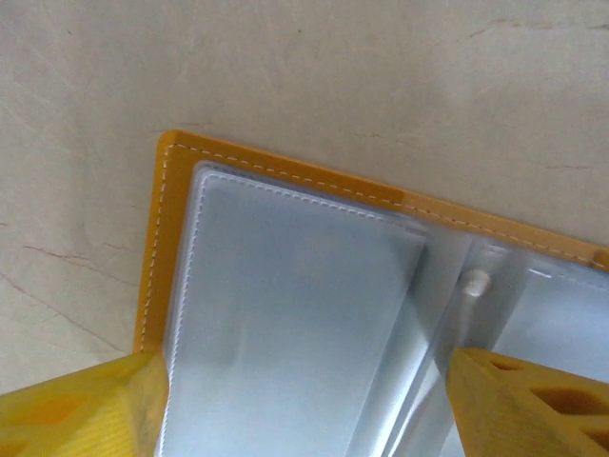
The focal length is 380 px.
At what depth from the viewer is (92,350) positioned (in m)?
0.120

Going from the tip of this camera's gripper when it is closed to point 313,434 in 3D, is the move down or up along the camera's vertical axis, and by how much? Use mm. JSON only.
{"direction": "down", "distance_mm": 22}

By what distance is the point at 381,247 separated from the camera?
0.284ft

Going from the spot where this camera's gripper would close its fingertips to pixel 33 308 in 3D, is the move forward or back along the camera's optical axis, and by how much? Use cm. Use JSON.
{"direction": "forward", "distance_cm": 2.7}

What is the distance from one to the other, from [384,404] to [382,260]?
40mm

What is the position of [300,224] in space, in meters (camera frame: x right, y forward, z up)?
(0.000, 0.087, 0.001)

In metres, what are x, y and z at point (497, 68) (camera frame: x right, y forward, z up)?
(0.041, 0.077, 0.034)

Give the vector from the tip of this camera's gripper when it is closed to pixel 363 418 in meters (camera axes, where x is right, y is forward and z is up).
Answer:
(0.015, 0.006, -0.015)

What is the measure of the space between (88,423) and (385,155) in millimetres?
78

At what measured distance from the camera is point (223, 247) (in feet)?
0.301

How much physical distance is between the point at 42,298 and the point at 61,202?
0.035 meters

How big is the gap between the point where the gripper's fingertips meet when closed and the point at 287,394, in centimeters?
1.3

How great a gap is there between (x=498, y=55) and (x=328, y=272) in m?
0.059

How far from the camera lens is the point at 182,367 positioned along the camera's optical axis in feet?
0.337

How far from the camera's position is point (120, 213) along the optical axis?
10.4 centimetres

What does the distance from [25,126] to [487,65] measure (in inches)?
4.60

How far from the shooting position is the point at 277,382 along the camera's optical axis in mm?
100

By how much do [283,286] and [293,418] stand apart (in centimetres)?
4.0

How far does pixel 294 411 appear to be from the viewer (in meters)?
0.102

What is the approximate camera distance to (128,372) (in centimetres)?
7.8

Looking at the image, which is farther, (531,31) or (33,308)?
(33,308)

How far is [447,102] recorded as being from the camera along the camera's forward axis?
0.081 metres

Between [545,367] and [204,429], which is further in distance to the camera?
[204,429]

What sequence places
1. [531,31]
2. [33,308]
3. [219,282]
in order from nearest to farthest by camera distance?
[531,31] < [219,282] < [33,308]

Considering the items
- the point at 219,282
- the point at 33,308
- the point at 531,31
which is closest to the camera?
the point at 531,31

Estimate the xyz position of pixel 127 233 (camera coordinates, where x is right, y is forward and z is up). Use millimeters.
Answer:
(-49, 105, -1)

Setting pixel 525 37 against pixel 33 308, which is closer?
pixel 525 37
